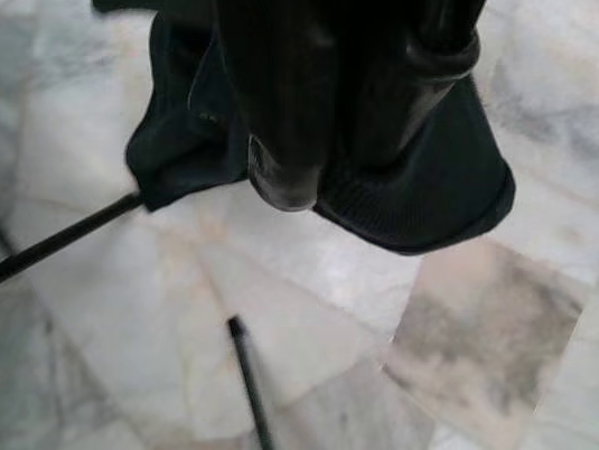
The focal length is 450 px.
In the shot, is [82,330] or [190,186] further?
[82,330]

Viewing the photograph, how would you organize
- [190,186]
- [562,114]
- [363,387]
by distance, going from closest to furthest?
[190,186], [562,114], [363,387]

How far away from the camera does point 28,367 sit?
0.711 m

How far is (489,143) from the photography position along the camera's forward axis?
0.347 ft

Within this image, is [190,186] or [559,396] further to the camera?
[559,396]

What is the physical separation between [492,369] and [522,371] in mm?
54

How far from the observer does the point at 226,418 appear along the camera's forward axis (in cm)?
73.2

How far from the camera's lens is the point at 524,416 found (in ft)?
2.500

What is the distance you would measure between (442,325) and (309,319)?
216 millimetres

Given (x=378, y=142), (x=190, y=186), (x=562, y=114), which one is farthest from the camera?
(x=562, y=114)

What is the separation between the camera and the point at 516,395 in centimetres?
75.0

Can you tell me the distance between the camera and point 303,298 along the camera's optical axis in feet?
2.276

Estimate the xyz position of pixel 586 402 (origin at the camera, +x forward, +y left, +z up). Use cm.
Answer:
(76.0, -50.1, -31.0)

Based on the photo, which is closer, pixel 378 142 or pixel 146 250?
pixel 378 142

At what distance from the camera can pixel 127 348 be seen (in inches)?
27.42

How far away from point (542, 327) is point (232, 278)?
0.511m

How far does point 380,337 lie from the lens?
0.715m

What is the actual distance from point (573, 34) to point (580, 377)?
1.828 feet

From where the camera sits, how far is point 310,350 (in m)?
0.716

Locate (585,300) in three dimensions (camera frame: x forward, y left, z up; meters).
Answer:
(0.711, -0.467, -0.123)

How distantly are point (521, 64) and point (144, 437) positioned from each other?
814 mm

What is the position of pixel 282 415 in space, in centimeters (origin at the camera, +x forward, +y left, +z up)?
(74.2, 2.8, -31.6)

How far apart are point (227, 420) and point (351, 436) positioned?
210 mm
